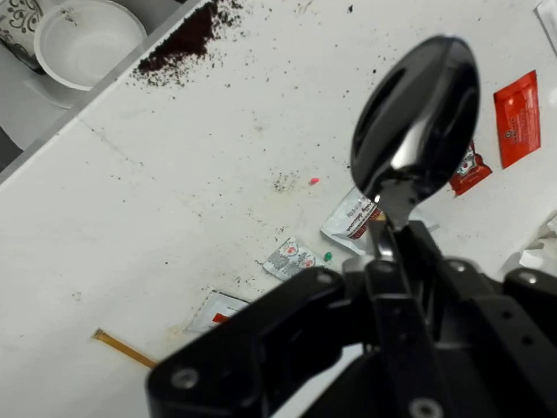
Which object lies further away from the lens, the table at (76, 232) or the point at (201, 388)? the table at (76, 232)
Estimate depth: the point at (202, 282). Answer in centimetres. 35.9 centimetres
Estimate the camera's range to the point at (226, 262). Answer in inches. 14.1 inches
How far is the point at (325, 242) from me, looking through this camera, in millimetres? 380 millimetres
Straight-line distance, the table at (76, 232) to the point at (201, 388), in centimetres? 25.7 centimetres
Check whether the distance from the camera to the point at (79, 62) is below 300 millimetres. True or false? false
